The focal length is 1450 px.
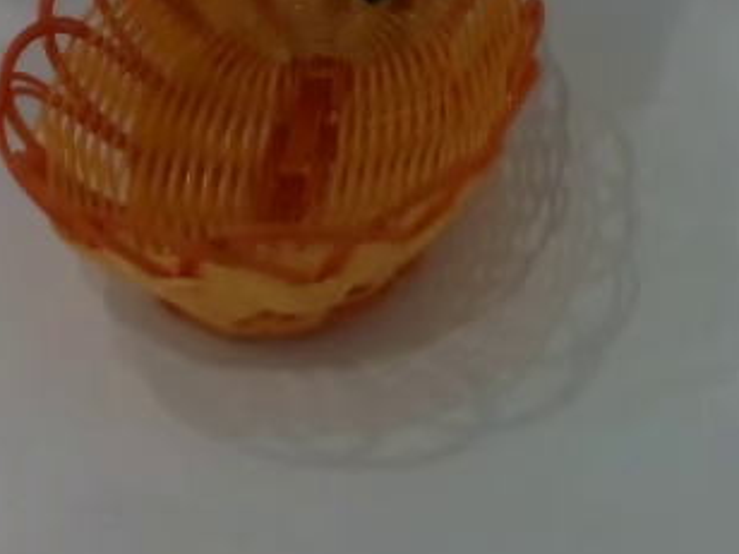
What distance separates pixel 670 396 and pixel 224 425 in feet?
0.307

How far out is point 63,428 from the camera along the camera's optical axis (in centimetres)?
30.6

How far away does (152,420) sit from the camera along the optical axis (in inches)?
12.07

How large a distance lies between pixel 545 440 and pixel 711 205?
3.53 inches

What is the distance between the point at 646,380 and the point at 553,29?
0.481ft

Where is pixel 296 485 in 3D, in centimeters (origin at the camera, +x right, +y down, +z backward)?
(-1.5, 4.2, -29.0)

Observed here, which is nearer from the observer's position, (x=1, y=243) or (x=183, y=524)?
(x=183, y=524)

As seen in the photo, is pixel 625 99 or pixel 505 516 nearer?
pixel 505 516

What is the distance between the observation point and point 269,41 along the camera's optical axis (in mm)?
390

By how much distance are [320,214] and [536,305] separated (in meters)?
0.058

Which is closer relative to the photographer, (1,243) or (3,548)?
(3,548)

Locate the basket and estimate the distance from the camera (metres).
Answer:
[279,161], 0.362 metres

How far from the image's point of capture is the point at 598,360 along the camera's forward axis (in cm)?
31.3

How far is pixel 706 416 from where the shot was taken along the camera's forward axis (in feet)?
0.977

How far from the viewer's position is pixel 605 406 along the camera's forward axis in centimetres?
30.2

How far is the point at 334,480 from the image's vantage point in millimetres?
290

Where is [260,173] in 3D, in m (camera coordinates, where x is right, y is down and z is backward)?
(-0.027, -0.025, -0.358)

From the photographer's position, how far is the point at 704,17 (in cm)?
42.0
